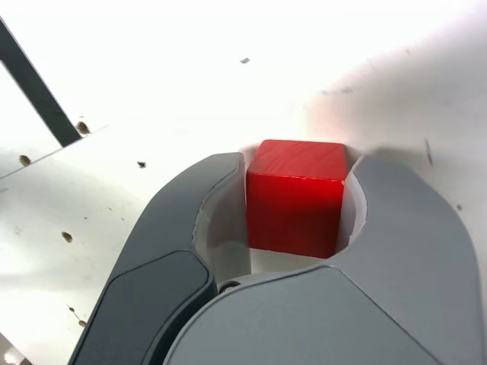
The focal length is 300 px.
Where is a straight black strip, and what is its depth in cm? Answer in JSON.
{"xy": [34, 91], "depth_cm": 17.9}
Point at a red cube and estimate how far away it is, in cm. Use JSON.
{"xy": [296, 195], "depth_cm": 12.0}
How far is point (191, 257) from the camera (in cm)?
7.6
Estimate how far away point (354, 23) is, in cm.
12.0
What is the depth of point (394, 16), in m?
0.116
